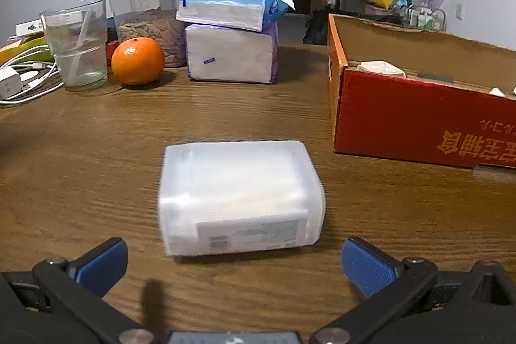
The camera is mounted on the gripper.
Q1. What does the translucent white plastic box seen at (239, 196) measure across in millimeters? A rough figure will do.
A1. 83

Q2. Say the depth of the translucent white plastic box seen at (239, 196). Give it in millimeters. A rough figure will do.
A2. 165

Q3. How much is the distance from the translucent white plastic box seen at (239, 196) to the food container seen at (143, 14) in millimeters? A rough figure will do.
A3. 335

